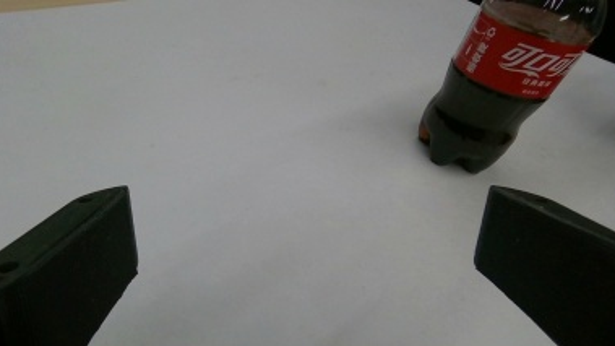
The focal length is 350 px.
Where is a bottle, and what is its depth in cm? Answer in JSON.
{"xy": [529, 36], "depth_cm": 19.1}
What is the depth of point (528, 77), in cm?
20.2
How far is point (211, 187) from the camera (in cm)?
21.3
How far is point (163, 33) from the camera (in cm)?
33.2
